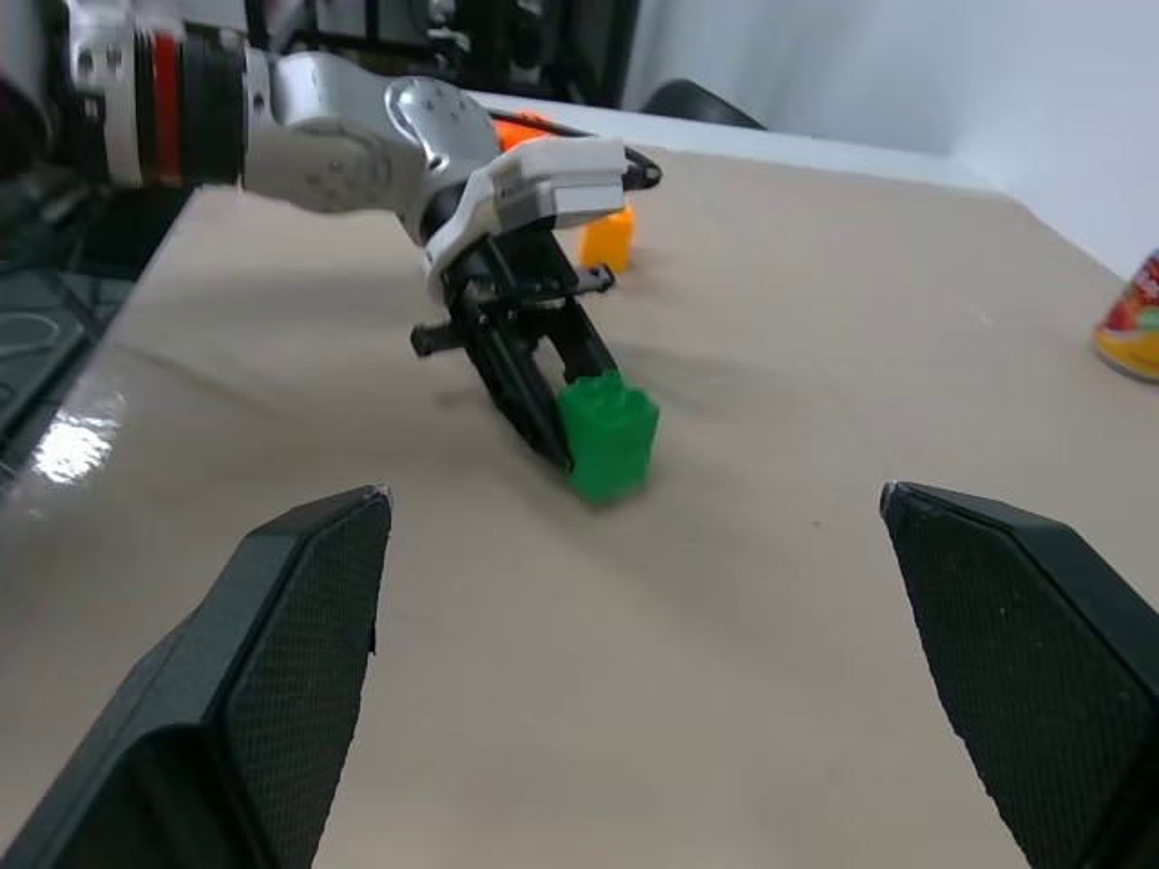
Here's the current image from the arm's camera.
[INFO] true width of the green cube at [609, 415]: 0.037 m.
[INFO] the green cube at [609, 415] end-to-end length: 0.052 m.
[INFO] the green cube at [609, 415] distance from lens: 0.296 m.
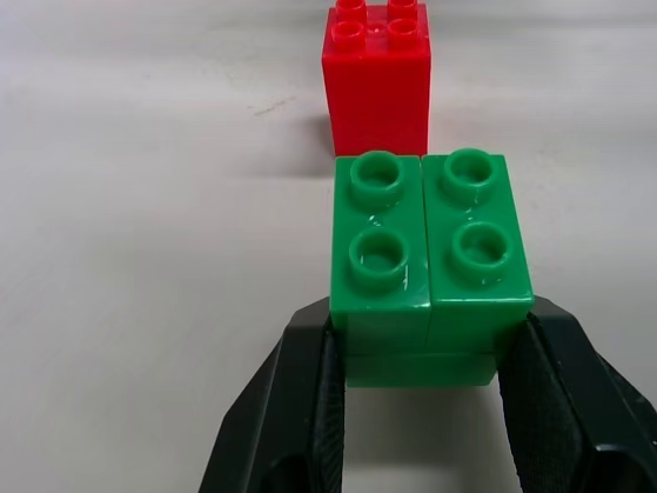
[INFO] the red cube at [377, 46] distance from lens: 0.129 m.
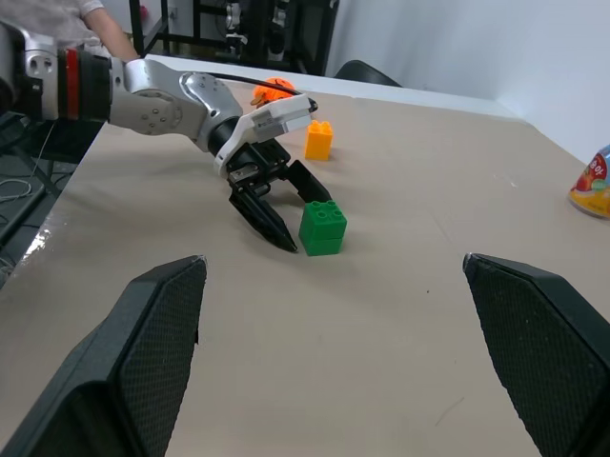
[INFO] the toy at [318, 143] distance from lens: 0.470 m.
